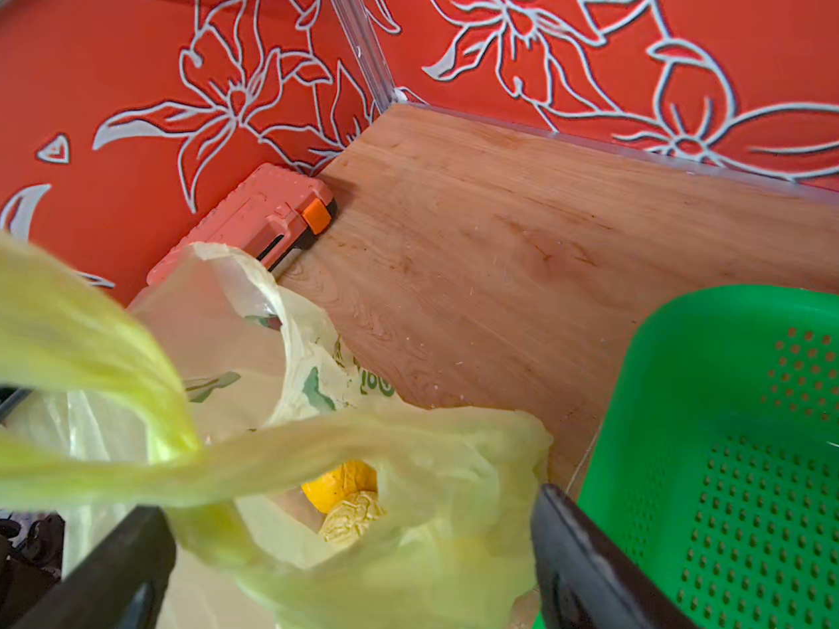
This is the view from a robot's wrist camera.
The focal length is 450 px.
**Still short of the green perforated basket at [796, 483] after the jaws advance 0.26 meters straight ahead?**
No.

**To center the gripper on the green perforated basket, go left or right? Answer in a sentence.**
To center on the green perforated basket, the arm must translate right.

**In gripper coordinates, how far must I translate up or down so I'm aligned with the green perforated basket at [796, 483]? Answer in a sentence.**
The gripper's vertical error to the green perforated basket at [796, 483], expressed in its own frame, is 0.156 meters down.

